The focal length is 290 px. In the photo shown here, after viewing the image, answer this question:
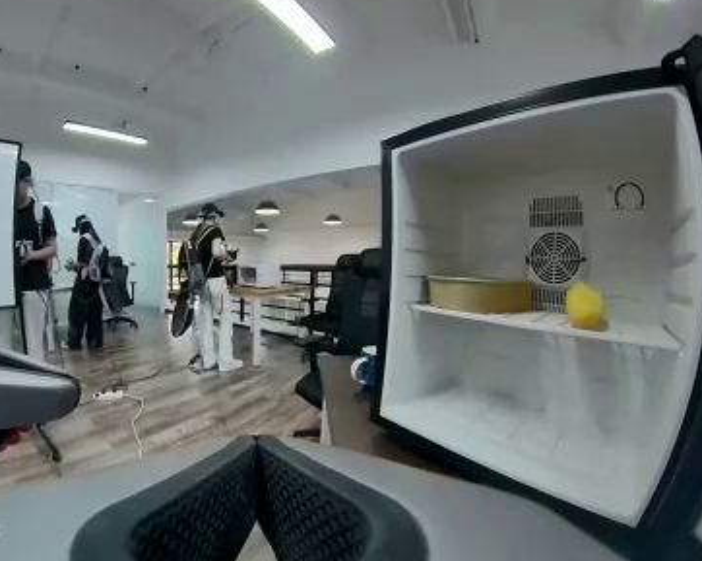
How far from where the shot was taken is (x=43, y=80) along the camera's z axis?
6.646 feet

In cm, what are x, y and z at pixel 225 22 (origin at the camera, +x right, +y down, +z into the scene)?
(-115.1, -287.7, 240.9)

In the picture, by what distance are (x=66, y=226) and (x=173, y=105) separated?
263.6 cm

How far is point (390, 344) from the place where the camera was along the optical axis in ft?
1.56

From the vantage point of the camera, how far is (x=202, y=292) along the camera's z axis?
94.65 inches

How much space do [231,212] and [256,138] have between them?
1837mm

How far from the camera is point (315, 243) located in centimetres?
477.9

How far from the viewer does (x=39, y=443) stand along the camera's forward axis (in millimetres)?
930

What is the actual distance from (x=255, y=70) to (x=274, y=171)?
1422 millimetres

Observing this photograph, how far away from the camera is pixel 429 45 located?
2.88 meters

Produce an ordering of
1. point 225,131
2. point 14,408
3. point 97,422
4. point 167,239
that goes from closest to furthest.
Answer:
point 14,408
point 97,422
point 225,131
point 167,239

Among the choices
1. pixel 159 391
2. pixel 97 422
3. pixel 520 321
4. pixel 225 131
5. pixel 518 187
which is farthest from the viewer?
pixel 225 131

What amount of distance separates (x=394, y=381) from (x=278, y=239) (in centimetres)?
475.1

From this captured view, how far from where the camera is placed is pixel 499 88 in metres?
2.75

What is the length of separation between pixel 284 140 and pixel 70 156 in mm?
3462

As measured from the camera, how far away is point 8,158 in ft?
2.54

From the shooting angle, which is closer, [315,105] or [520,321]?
[520,321]

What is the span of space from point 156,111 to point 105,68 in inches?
46.26

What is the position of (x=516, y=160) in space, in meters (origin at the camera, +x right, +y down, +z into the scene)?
(0.267, -0.183, 0.444)

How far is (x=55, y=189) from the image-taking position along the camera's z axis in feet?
9.58

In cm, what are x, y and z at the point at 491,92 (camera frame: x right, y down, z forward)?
(154.6, -188.4, 278.6)

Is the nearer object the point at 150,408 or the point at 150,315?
the point at 150,408

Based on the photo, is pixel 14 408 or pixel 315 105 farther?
pixel 315 105
